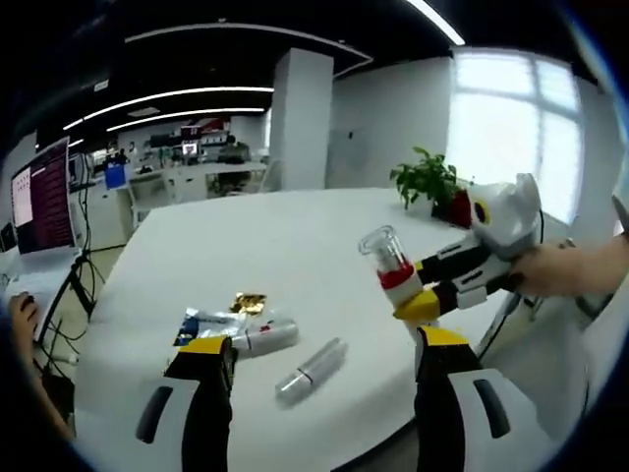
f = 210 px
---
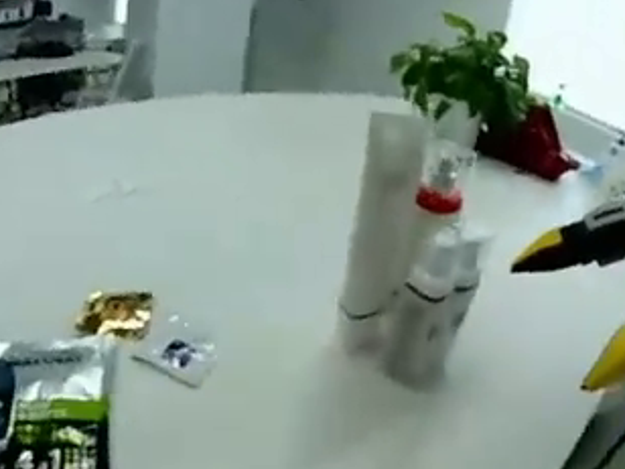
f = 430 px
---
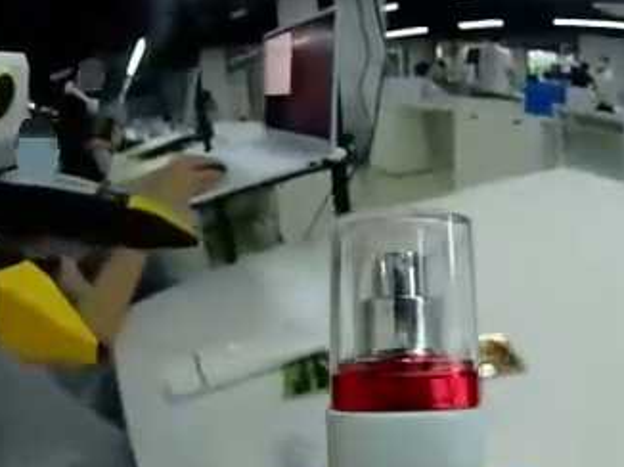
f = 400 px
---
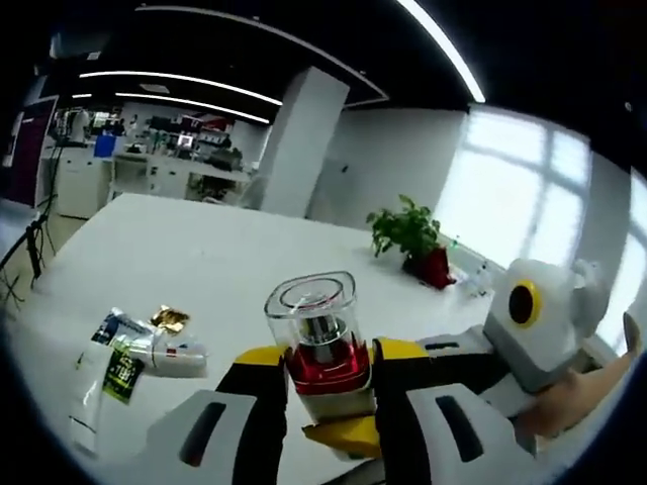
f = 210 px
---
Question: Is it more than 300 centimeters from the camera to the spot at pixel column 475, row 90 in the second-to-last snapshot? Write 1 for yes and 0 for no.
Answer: 1

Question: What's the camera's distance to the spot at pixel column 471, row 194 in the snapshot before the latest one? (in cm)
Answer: About 82.7 centimeters.

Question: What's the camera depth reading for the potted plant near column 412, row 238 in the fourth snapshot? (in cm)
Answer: Roughly 92.5 centimeters from the viewpoint.

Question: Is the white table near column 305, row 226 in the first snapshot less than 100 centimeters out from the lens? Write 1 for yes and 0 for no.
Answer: 1

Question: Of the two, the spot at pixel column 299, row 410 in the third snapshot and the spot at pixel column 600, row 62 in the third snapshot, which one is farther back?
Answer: The spot at pixel column 600, row 62 in the third snapshot sits farther back.

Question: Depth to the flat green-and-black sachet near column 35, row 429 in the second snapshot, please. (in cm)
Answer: Estimated at 22.2 centimeters.

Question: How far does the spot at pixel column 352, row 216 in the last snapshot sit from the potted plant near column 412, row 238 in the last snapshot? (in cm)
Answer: Estimated: 241.3 centimeters.

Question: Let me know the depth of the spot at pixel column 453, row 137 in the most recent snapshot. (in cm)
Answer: Approximately 211.4 centimeters.

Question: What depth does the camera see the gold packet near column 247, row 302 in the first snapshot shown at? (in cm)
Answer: The camera is 38.2 centimeters from the gold packet near column 247, row 302 in the first snapshot shown.

